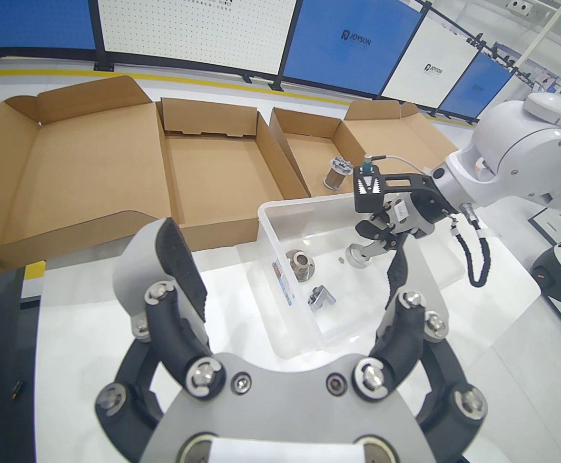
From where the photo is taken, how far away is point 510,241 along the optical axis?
147.5 centimetres

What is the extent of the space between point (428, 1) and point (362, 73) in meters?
1.058

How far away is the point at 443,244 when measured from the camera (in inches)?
15.03

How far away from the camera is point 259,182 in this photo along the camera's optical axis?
1.569ft

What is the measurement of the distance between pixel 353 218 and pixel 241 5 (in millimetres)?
1867

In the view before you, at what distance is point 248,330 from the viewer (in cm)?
30.8

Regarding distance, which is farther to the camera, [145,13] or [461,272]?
[145,13]

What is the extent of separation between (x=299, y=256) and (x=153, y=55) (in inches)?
78.57

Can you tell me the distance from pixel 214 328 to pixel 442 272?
1.229 feet

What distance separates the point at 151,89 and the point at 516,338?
260.3cm

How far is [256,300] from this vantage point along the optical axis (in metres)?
0.336

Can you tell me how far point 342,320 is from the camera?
1.162ft

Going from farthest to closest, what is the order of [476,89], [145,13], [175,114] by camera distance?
[476,89] → [145,13] → [175,114]

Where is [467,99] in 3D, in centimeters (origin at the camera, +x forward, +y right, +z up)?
(285.8, 250.4, 176.0)

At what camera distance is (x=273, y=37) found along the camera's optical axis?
164.4 cm

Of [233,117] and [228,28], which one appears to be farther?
[228,28]

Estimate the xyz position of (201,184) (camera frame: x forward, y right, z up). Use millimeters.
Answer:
(430, -151, 89)

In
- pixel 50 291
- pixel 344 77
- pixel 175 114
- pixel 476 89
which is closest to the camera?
pixel 50 291

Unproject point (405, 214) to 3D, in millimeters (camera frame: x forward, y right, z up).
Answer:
(322, 177, 24)

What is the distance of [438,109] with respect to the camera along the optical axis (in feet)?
9.181

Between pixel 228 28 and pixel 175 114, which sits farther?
pixel 228 28

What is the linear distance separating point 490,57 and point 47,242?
4.285 m

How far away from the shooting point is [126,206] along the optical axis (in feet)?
0.987
